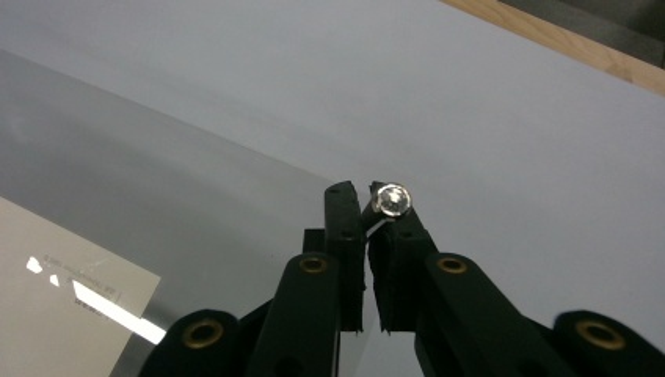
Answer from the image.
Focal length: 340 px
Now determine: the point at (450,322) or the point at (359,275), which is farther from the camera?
The point at (359,275).
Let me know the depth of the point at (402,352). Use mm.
About 184 mm.
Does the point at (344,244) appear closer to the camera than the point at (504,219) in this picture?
Yep.
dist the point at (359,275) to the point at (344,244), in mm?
About 9 mm.
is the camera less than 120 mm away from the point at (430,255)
Yep.
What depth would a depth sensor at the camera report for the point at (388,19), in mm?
About 285 mm.
